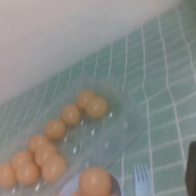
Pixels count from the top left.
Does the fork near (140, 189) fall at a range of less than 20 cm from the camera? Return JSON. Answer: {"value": false}
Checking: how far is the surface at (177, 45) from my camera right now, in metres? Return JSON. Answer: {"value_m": 0.584}
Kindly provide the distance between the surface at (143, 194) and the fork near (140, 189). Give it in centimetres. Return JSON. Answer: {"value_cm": 1.0}
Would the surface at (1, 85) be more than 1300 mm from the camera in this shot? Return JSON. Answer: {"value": false}
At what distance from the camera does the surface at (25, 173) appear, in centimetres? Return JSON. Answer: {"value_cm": 51.9}
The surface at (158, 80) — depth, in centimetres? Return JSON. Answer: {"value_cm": 53.0}
